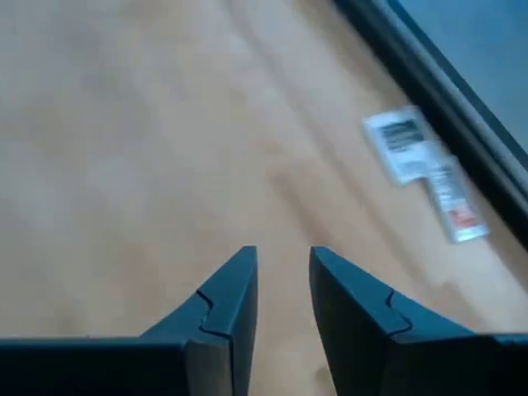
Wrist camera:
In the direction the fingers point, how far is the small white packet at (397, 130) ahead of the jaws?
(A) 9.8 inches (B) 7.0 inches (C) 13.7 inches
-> (B)
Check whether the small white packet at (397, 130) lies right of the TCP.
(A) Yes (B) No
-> (A)
